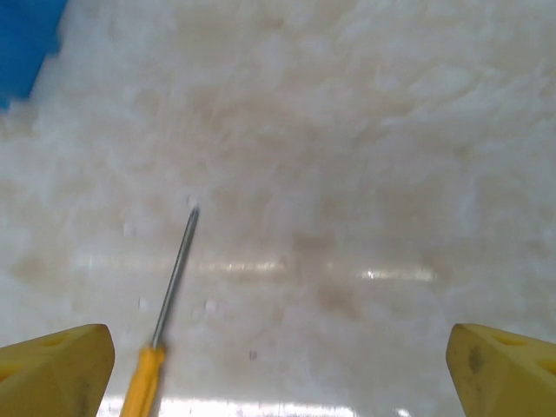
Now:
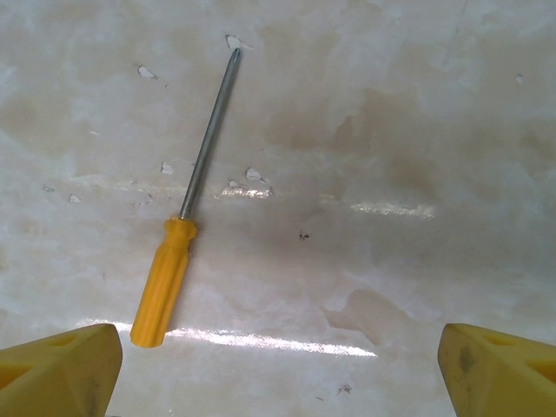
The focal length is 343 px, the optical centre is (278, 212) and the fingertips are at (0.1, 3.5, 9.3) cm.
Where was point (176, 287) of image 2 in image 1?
[146, 406]
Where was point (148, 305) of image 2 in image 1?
[127, 416]
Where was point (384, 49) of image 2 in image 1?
[307, 201]
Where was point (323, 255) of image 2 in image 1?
[269, 371]
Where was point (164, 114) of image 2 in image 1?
[141, 260]
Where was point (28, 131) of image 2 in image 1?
[37, 278]
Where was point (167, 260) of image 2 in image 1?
[139, 384]
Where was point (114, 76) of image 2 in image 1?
[103, 231]
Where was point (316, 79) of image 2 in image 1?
[256, 226]
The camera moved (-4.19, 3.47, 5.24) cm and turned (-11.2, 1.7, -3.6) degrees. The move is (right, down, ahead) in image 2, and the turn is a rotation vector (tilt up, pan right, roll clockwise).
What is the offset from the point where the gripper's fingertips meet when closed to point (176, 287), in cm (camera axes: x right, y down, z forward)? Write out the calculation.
Match in image 1: (146, 406)
Lens distortion: small
Without the rotation = (146, 406) rotated by (11.2, -1.7, 3.6) degrees = (136, 319)
Disparity in x = 136 − 176 = -40 px
Pixels from centre = 136 − 278 = -142 px
Depth = (focal length × move right − pixels from centre × move ahead) / disparity = (343 × (-4.19) − (-142) × 5.24) / (-40) = (-1437.17 − (-744.08)) / (-40) = -693.09 / (-40) = 17.3 cm
Right of the camera = (x − centre x) × depth / focal length = (176 − 278) × 17.3 / 343 = -5.1 cm
Down from the camera = (y − centre y) × depth / focal length = (287 − 212) × 17.3 / 343 = 3.8 cm
From the fingertips = (right, down, depth) − fingertips = (-5.1, 3.8, 17.3) − (0.1, 3.5, 9.3) = (-5.2, 0.3, 8.0) cm
Between the fingers? no
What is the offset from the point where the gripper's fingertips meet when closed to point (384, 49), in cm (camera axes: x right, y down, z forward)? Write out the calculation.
Match in image 1: (307, 201)
Lens distortion: small
Without the rotation = (307, 201) rotated by (11.2, -1.7, 3.6) degrees = (300, 134)
Disparity in y = 134 − 49 = 85 px
Pixels from centre = 134 − 212 = -78 px
Depth = (focal length × move down − pixels from centre × move ahead) / disparity = (343 × 3.47 − (-78) × 5.24) / 85 = (1190.21 − (-408.72)) / 85 = 1598.93 / 85 = 18.8 cm
Right of the camera = (x − centre x) × depth / focal length = (384 − 278) × 18.8 / 343 = 5.8 cm
Down from the camera = (y − centre y) × depth / focal length = (49 − 212) × 18.8 / 343 = -8.9 cm
From the fingertips = (right, down, depth) − fingertips = (5.8, -8.9, 18.8) − (0.1, 3.5, 9.3) = (5.7, -12.4, 9.5) cm
Between the fingers? no
